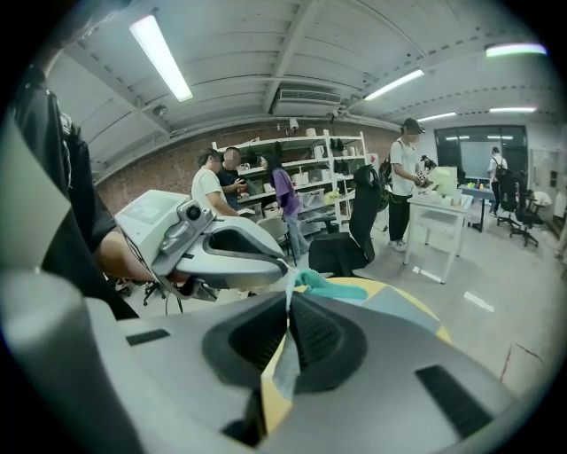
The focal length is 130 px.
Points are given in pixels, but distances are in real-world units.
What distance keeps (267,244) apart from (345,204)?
3030 millimetres

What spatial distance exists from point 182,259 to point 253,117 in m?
3.187

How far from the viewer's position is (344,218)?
9.323 ft

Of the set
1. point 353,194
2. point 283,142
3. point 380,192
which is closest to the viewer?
point 380,192

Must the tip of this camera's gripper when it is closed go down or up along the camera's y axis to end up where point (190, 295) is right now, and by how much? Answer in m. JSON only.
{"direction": "down", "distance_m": 0.029}

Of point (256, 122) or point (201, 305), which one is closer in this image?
point (201, 305)

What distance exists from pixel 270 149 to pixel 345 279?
254.0 cm

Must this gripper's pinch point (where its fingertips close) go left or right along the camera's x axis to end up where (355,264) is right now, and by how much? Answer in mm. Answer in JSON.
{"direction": "right", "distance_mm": 558}

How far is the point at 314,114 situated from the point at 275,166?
89.35 inches

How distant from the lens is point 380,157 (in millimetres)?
3589

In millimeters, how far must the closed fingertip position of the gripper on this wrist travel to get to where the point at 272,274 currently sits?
14

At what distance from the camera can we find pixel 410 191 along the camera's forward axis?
4.338 feet

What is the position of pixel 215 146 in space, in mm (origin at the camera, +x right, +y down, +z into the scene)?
(-1168, -1261, 1804)

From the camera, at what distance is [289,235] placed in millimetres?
1902

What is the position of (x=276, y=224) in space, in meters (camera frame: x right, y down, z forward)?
(-0.139, -0.008, 1.565)

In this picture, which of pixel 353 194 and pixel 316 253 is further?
pixel 353 194

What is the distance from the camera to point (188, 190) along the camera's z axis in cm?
229.5

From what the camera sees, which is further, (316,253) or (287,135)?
(287,135)

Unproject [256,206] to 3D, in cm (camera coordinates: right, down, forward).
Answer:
(-51.8, -31.1, 210.4)

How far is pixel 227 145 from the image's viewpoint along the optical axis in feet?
7.703

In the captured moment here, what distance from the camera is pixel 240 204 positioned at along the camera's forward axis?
2197 millimetres

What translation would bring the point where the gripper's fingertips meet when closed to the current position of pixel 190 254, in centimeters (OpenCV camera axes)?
(-9.4, -2.3, 1.1)

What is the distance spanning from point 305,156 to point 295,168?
0.583 metres

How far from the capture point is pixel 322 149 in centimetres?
238.4

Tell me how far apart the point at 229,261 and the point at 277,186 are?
1.524 metres

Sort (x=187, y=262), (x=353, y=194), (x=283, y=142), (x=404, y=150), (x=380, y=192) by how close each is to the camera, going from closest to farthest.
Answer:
(x=187, y=262) < (x=380, y=192) < (x=404, y=150) < (x=283, y=142) < (x=353, y=194)

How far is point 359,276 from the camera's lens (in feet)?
4.643
